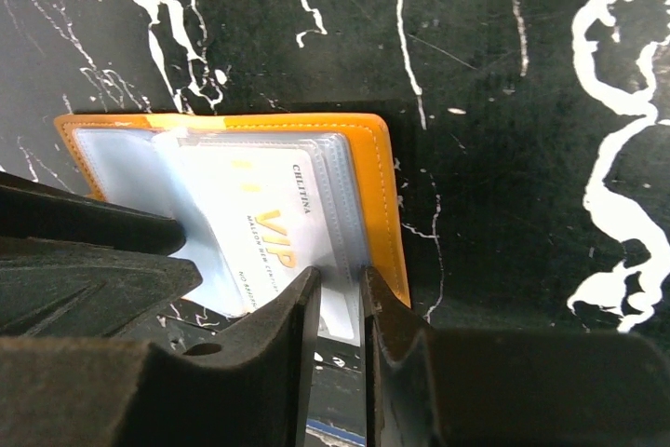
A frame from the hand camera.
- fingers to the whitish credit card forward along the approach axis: 0.7 inches
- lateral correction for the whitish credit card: left: 1.1 inches
